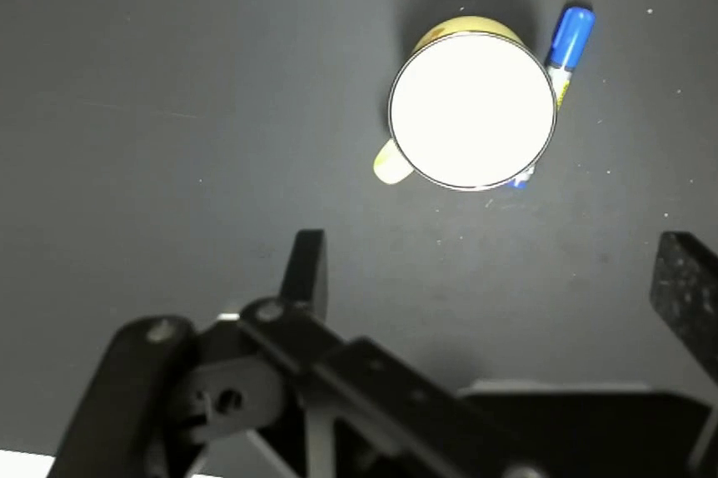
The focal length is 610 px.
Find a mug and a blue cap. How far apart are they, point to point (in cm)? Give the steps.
Mug: at (471, 100), depth ≈ 35.3 cm
Blue cap: at (578, 18), depth ≈ 39.9 cm
Offset across the image ≈ 9.7 cm
Depth offset = 39.9 - 35.3 = 4.6 cm
Distance = √(offset across the image² + depth offset²) = √(9.7² + 4.6²) = 10.7 cm
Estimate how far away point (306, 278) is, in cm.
12.9
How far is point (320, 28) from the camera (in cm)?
43.2
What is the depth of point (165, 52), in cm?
45.2
